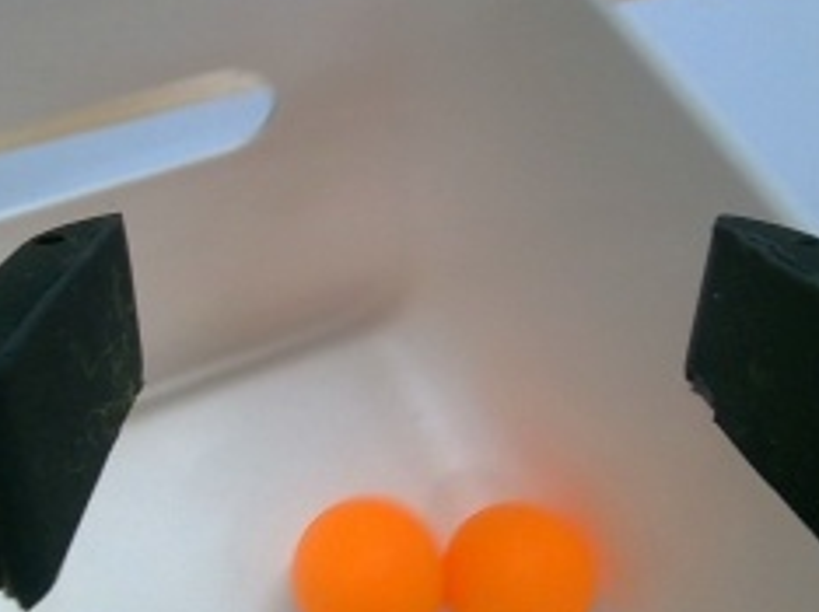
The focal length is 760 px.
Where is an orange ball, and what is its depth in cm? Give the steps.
Location: (365, 571)
Edge pixels: (292, 577), (439, 577)
Apparent size = 439 − 292 = 147 px
Real size ≈ 4.0 cm
Depth = focal length × real size / apparent size = 760 × 4.0 / 147 = 20.7 cm
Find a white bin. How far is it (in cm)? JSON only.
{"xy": [421, 267], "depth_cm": 23.6}
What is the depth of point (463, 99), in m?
0.177
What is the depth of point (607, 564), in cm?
21.6
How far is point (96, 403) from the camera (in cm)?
9.3
